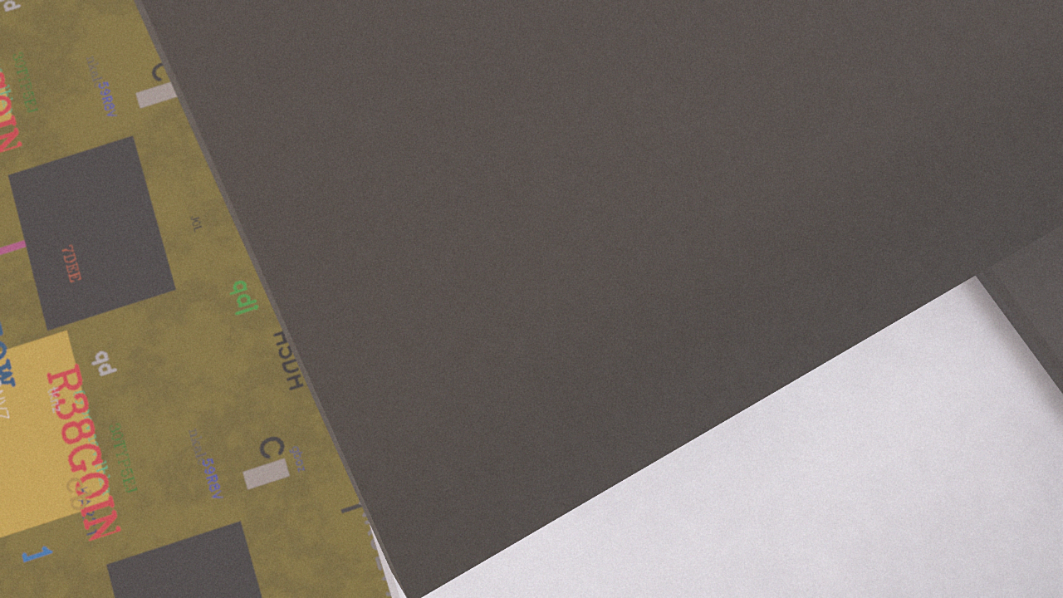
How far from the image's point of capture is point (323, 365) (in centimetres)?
38.3

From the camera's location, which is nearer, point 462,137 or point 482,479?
point 462,137

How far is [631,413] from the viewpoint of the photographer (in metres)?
0.477

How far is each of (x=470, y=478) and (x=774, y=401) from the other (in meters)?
0.167

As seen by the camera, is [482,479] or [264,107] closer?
[264,107]

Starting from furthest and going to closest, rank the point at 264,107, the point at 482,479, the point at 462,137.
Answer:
1. the point at 482,479
2. the point at 462,137
3. the point at 264,107

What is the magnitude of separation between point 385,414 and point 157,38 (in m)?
0.137

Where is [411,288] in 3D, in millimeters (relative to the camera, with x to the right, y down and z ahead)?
(-19, -2, 377)

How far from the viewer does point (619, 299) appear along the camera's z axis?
42.6 centimetres

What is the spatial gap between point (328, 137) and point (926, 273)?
0.209 m

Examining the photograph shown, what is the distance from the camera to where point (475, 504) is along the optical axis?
0.473 m

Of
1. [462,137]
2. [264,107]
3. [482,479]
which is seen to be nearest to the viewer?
[264,107]

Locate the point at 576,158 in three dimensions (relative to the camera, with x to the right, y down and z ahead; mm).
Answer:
(7, -22, 370)

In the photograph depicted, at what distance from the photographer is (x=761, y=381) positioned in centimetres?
50.3

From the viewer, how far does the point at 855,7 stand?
379 mm

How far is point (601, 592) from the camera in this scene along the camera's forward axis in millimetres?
593

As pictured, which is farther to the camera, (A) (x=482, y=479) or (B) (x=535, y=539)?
(B) (x=535, y=539)

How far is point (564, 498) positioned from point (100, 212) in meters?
0.944

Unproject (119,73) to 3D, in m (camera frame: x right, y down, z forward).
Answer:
(-0.245, -0.134, 1.437)

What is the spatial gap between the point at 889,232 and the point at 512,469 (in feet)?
0.283

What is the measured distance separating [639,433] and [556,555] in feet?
0.378

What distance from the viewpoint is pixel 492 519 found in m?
0.485

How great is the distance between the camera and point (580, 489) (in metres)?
0.499
